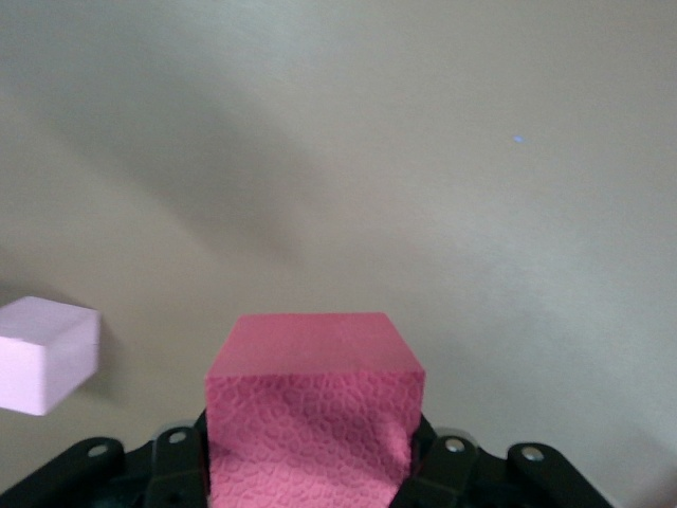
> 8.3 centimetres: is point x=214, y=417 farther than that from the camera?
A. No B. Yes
B. Yes
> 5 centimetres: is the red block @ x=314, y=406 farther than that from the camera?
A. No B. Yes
B. Yes
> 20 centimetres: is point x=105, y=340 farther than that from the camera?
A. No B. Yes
B. Yes
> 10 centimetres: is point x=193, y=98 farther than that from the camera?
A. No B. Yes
B. Yes
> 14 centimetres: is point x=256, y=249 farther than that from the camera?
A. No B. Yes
B. Yes
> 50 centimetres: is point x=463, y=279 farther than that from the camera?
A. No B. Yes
A. No
